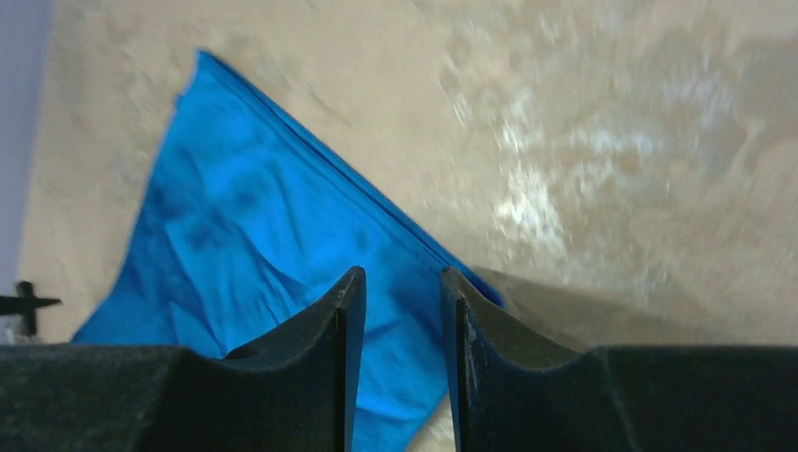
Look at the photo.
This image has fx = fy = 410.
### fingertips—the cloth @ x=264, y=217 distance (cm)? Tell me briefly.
Distance is 10.3 centimetres.

